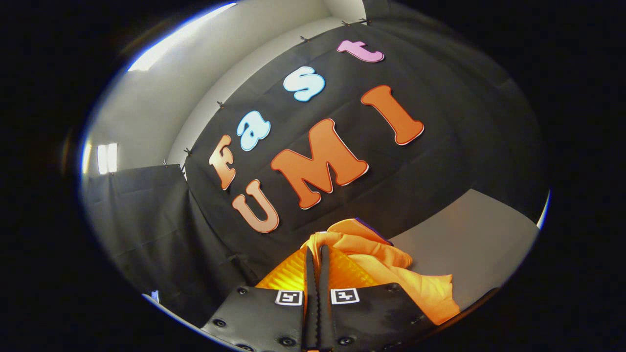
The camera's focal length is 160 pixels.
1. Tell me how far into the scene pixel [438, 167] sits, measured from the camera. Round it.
Its depth is about 58 cm.
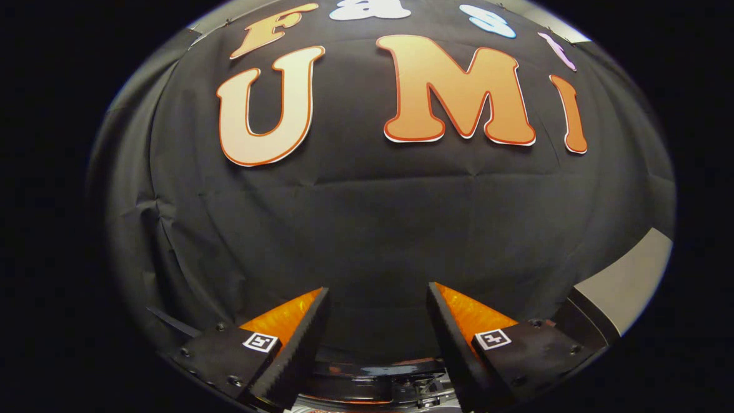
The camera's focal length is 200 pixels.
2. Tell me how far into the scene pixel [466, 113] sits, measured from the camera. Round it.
Its depth is about 36 cm.
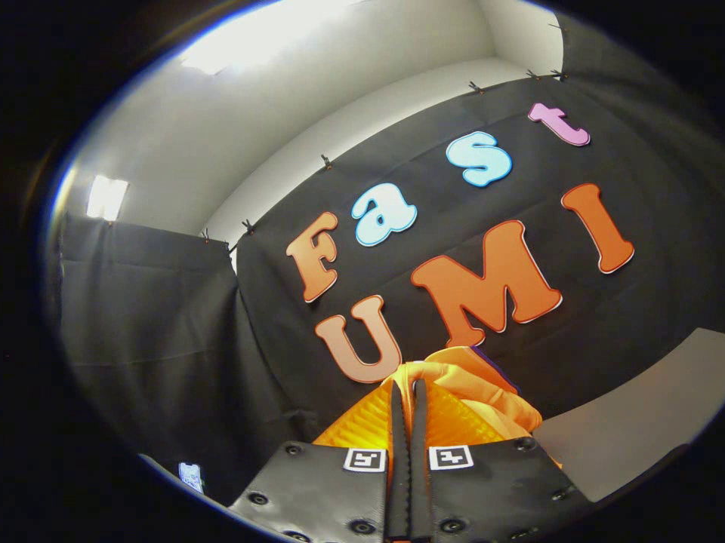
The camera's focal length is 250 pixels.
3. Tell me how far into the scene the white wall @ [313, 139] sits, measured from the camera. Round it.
Its depth is about 174 cm.
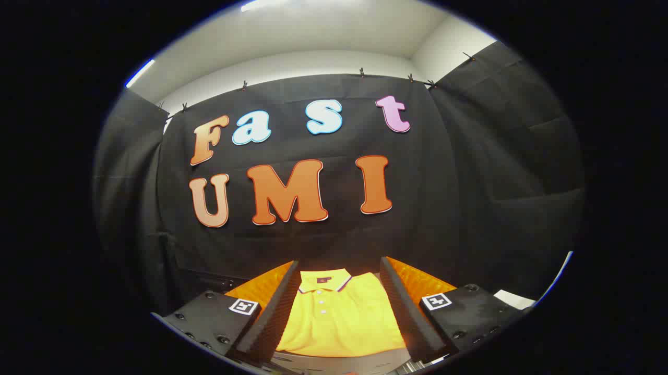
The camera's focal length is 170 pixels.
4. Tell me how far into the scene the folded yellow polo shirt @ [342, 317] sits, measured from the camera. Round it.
Its depth is about 24 cm.
